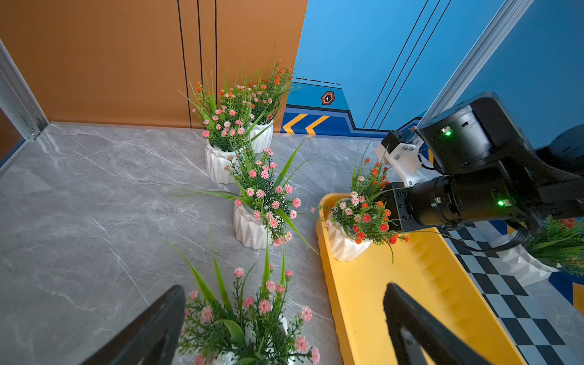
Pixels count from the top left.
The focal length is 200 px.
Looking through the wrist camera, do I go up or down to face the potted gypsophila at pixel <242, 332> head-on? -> Down
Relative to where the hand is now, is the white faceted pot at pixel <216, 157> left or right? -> Left
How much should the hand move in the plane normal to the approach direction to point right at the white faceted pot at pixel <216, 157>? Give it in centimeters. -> 14.3 cm to the left, 6.5 cm down
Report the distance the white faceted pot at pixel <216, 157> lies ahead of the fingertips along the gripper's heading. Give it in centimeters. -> Roughly 33.0 cm
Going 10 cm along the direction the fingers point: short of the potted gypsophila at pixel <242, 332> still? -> Nope
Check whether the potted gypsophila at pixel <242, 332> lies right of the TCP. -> Nope
